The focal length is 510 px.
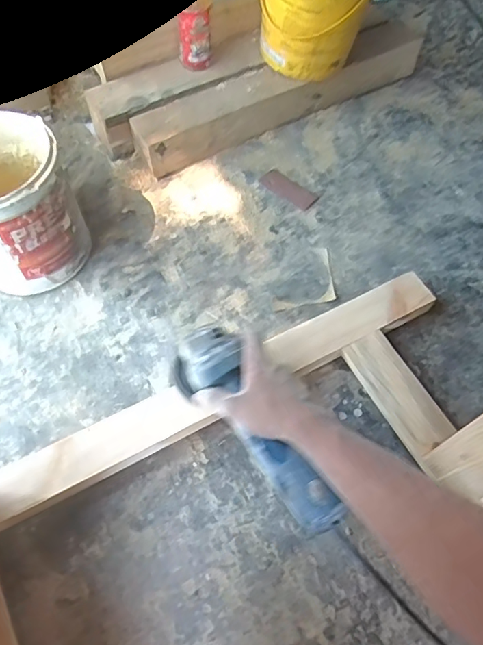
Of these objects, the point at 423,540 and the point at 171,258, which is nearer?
the point at 423,540

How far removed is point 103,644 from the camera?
55.3 cm

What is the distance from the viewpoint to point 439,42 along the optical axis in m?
1.13

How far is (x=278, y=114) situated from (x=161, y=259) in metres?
0.35

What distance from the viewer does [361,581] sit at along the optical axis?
0.59 m

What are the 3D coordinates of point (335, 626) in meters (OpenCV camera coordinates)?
(0.106, 0.342, 0.571)

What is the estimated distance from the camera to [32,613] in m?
0.56

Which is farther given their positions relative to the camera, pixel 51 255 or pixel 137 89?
pixel 137 89

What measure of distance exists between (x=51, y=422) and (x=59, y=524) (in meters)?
0.13

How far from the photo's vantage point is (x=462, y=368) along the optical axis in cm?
73.3

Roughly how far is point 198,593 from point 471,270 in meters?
0.62

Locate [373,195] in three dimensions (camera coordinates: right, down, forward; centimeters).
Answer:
(22.7, -21.9, 87.3)

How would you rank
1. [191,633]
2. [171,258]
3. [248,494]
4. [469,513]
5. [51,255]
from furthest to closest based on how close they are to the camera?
[171,258] → [51,255] → [248,494] → [191,633] → [469,513]

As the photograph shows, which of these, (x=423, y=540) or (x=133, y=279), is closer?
(x=423, y=540)

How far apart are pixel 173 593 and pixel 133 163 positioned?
2.274 feet

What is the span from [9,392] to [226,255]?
37.8 cm

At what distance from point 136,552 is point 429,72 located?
1.05 m

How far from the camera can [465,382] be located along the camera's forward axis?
718 millimetres

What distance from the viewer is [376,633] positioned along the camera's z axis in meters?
0.57

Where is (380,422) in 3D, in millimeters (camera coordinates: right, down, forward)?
(186, 135, 681)

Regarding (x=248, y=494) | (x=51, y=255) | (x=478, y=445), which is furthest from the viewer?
(x=51, y=255)

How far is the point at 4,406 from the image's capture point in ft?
2.27

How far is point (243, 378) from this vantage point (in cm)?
53.6
